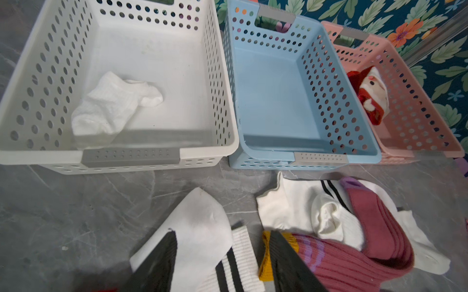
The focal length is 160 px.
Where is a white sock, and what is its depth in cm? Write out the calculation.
Location: (199, 222)
Edge pixels: (162, 224), (213, 269)
Size in pixels = sqrt((213 - 162)**2 + (269 - 224)**2) = 68 px
Real size ~ 7.9 cm
Depth = focal length * real size / size in pixels = 160 * 7.9 / 68 = 18.6 cm
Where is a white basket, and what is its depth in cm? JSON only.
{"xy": [156, 43], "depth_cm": 31.1}
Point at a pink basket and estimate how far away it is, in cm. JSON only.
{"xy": [413, 134], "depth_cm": 34.9}
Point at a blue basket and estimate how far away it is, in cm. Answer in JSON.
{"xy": [303, 124], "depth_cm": 33.1}
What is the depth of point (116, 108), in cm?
21.3
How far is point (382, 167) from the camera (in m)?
0.35
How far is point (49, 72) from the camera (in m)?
0.18
